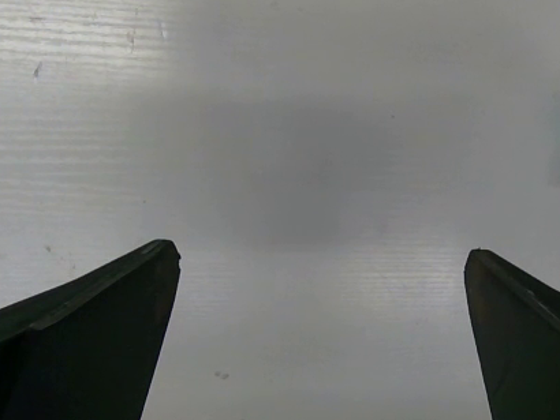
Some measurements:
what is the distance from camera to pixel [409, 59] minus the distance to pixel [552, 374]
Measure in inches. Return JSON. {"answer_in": 9.1}
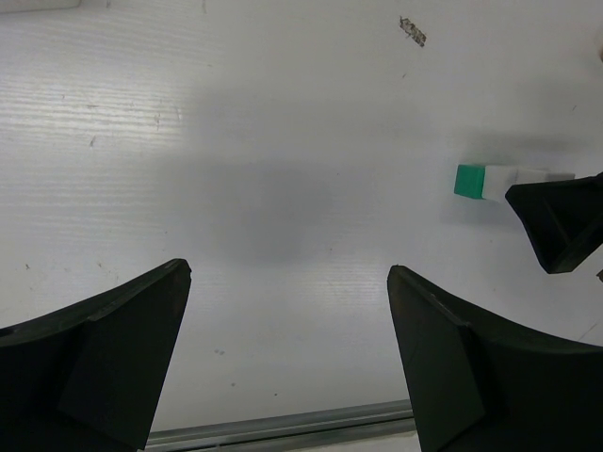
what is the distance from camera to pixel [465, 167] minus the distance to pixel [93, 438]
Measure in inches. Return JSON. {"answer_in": 10.7}
